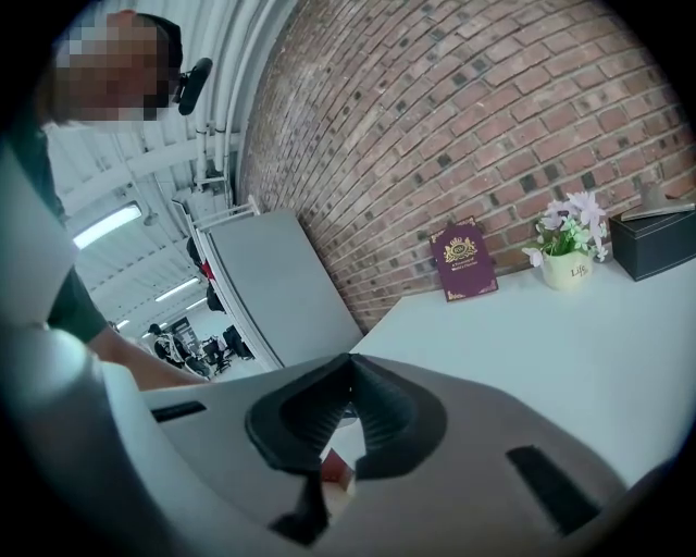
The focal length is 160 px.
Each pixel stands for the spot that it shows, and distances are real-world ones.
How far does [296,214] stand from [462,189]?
98.3 cm

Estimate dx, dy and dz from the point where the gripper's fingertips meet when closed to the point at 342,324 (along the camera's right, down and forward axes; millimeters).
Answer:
(-40, 261, 842)

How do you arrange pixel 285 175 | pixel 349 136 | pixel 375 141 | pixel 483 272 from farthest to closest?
pixel 285 175 → pixel 349 136 → pixel 375 141 → pixel 483 272

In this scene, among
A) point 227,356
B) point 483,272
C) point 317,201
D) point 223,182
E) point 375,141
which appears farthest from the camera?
point 227,356

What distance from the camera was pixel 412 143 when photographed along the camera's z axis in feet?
1.411

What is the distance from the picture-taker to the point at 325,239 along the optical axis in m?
0.968

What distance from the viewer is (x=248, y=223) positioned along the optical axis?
0.774 metres

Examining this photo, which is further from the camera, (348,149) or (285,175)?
(285,175)

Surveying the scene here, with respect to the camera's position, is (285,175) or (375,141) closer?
(375,141)

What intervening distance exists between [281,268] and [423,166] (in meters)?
0.779

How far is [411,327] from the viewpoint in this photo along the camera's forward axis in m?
0.479

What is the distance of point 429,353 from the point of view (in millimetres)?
336

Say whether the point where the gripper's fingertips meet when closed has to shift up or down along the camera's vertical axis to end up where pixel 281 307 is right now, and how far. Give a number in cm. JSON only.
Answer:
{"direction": "down", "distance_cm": 12.3}

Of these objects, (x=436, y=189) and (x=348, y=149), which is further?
(x=348, y=149)

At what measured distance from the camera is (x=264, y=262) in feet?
2.568

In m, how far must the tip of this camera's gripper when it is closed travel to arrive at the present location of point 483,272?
0.458

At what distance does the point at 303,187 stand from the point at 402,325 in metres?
0.897

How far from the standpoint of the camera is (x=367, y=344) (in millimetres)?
531

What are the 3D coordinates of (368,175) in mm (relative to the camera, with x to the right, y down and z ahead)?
(73, -386, 597)

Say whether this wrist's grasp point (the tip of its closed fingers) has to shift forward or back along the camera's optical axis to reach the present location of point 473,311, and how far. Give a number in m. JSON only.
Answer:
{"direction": "forward", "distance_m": 0.257}

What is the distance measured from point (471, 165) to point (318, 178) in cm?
69.3

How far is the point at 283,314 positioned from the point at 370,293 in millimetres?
477

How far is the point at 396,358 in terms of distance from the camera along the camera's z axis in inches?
15.20

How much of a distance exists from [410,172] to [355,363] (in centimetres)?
59.3

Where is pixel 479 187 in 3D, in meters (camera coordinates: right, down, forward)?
(0.373, -0.244, 0.368)

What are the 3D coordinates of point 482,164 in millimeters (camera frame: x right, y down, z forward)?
(371, -301, 333)

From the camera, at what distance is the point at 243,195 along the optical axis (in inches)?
66.99
